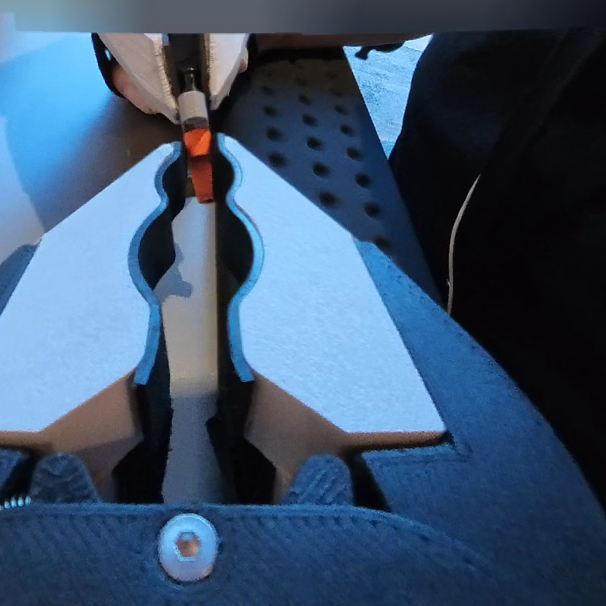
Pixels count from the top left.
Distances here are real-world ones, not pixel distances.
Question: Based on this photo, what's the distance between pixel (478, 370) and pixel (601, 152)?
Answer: 0.160 metres

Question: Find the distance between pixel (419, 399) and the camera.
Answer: 0.077 metres

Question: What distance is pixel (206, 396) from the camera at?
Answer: 0.188 metres

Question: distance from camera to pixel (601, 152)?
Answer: 0.202 metres

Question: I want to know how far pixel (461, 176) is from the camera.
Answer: 0.258 metres

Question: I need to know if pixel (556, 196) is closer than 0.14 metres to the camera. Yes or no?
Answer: no

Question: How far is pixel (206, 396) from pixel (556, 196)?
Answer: 0.152 metres

